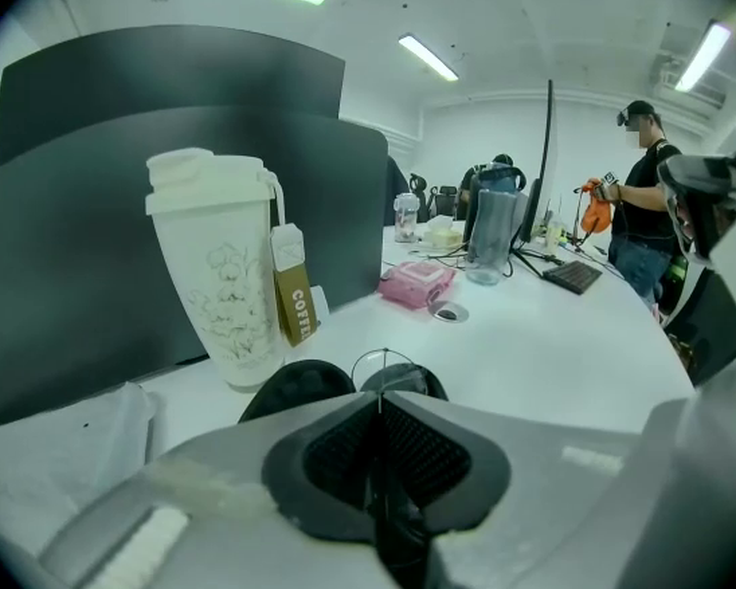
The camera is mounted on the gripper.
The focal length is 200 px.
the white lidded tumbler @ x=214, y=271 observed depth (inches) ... 4
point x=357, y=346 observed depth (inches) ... 10
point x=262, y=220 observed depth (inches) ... 5
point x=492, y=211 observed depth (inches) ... 14
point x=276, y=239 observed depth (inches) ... 5
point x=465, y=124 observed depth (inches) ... 99
